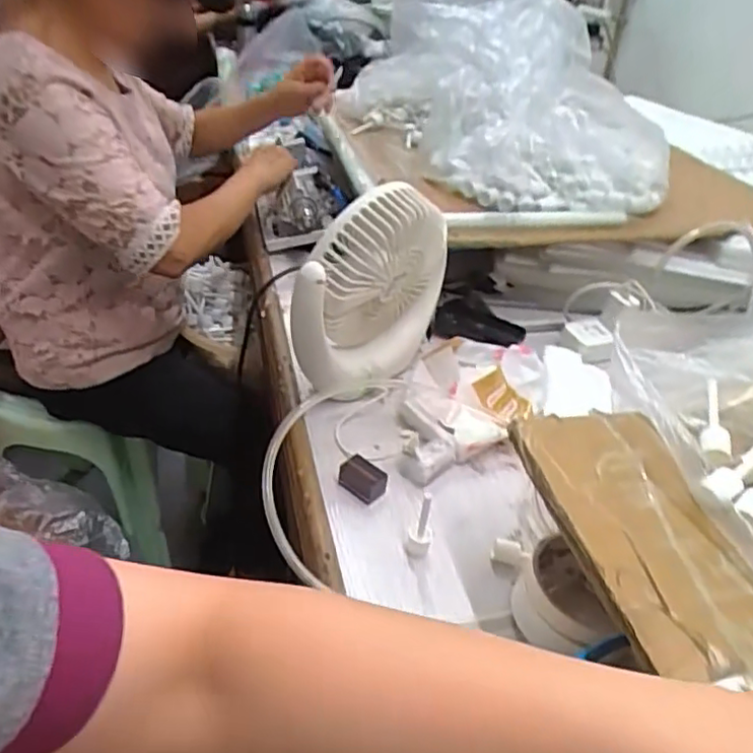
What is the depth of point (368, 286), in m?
0.599
